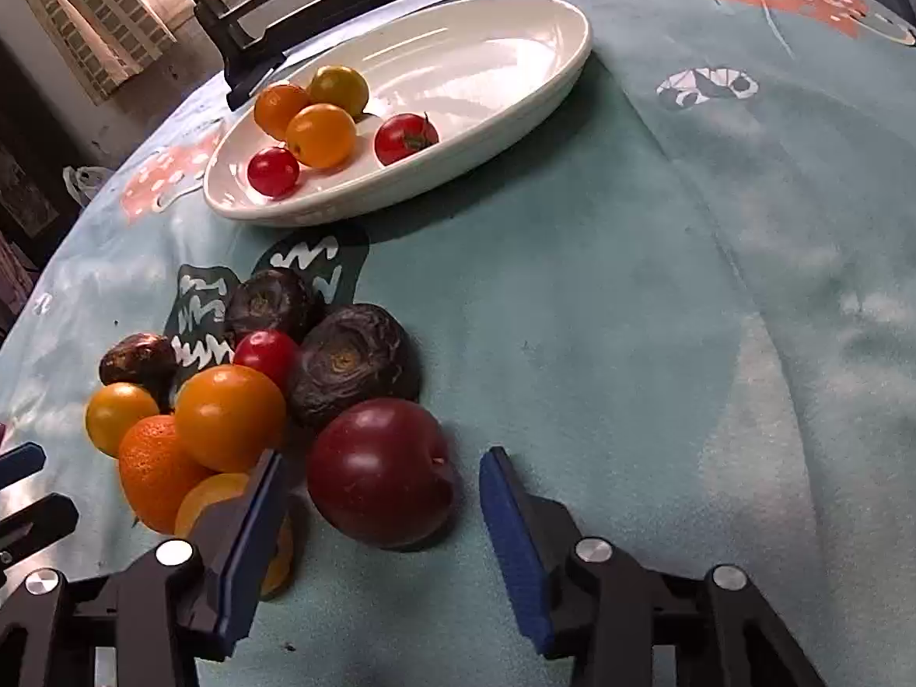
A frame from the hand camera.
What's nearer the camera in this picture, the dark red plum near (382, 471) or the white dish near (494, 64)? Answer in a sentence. Of the dark red plum near (382, 471) and the white dish near (494, 64), the lower depth value goes to the dark red plum.
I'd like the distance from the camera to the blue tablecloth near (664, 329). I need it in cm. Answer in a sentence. The range from the camera to the blue tablecloth near (664, 329) is 12.3cm.
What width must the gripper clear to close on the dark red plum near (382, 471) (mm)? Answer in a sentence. The real-world width of the dark red plum near (382, 471) is close to 37mm.
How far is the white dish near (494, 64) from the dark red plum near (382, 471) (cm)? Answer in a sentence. The actual distance between the white dish near (494, 64) and the dark red plum near (382, 471) is close to 26.5cm.
